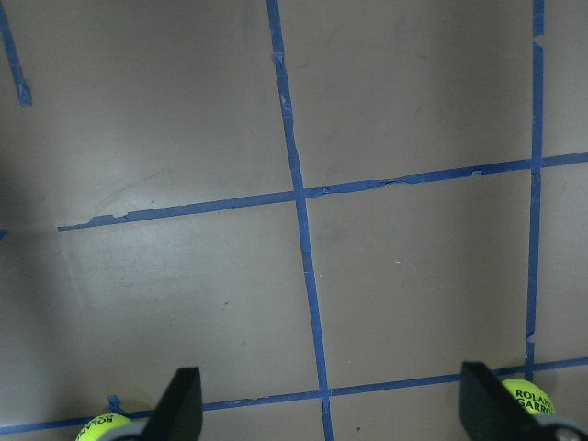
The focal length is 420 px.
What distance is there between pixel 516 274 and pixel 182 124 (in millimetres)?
382

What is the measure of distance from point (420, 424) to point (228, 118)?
1.376ft

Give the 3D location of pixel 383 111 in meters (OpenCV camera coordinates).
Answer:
(0.081, -0.102, 0.407)

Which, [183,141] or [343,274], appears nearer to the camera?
[183,141]

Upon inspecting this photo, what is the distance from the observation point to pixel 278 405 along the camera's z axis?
501 mm

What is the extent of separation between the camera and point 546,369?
1.620 ft

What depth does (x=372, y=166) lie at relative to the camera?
0.422 meters

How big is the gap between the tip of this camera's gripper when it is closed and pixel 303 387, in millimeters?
362

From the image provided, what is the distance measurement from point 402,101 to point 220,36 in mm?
180

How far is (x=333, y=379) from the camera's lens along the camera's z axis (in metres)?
0.492

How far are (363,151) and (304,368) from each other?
0.255m

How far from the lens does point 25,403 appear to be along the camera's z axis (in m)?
0.493

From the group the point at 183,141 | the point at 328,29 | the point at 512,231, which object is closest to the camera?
the point at 328,29

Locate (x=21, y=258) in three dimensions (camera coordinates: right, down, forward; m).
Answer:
(-0.291, 0.043, 0.443)

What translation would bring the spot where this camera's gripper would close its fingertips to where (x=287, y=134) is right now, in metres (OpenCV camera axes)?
(-0.023, -0.141, 0.252)

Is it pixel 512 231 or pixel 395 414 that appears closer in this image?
pixel 512 231

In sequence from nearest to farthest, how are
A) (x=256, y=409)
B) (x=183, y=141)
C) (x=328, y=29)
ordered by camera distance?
(x=328, y=29), (x=183, y=141), (x=256, y=409)

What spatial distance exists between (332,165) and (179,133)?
0.151m

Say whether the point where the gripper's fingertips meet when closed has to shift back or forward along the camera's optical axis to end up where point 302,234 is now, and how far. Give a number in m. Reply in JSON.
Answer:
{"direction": "forward", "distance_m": 0.281}

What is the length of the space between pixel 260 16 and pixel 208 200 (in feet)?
0.589

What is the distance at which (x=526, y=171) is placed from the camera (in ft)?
1.397

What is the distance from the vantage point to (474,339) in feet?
1.575

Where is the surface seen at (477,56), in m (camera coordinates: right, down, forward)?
(0.165, -0.150, 0.395)

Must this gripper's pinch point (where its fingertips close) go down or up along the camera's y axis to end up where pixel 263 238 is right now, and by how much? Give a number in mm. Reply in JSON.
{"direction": "up", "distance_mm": 38}

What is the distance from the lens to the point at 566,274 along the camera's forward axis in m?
0.459

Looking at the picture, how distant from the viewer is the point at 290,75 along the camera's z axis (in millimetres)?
396

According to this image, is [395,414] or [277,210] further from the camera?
[395,414]
